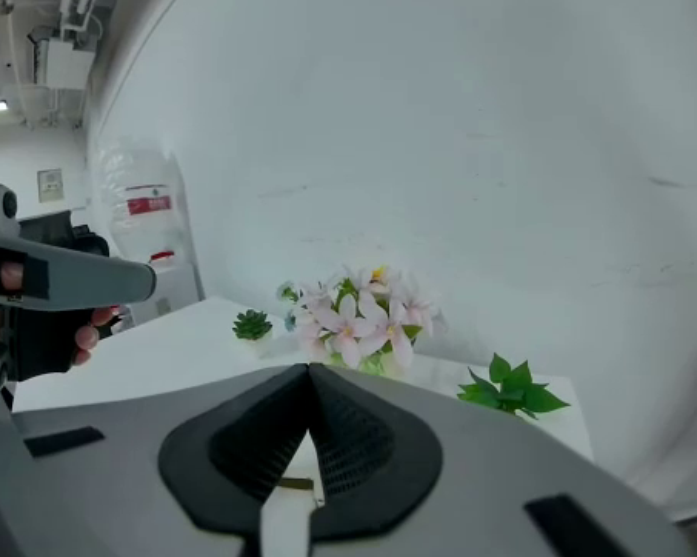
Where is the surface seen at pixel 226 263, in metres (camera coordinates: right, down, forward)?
(-0.401, -0.043, 0.701)

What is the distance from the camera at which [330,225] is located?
0.483m

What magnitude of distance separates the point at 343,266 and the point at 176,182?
2.671 feet

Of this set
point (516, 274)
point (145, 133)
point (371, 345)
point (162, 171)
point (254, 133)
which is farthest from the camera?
point (145, 133)

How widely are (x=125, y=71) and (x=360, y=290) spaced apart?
237.4 cm

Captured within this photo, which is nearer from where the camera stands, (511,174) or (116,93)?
(511,174)

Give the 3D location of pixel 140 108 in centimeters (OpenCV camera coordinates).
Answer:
(-117.7, -97.7, 79.7)

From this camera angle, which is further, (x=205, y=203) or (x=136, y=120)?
(x=136, y=120)

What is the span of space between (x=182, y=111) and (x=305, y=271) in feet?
2.718

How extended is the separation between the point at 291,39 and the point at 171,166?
709 millimetres

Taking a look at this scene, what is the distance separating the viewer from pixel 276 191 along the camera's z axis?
1.709 feet

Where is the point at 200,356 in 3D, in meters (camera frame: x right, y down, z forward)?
(-0.291, 0.166, 0.405)

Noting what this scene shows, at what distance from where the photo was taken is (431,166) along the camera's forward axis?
0.360m

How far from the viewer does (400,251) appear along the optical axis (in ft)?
1.414

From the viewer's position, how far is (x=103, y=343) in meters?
0.378

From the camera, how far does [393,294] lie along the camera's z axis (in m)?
0.274

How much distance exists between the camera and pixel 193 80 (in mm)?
548

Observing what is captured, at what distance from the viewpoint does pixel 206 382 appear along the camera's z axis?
13.40 inches

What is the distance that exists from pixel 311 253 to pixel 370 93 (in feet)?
1.165

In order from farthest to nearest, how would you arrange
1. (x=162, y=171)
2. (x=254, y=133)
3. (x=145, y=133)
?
(x=145, y=133)
(x=162, y=171)
(x=254, y=133)

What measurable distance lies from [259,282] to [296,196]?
0.937ft

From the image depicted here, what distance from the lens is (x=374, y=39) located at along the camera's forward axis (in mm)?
309

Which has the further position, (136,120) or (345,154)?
(136,120)
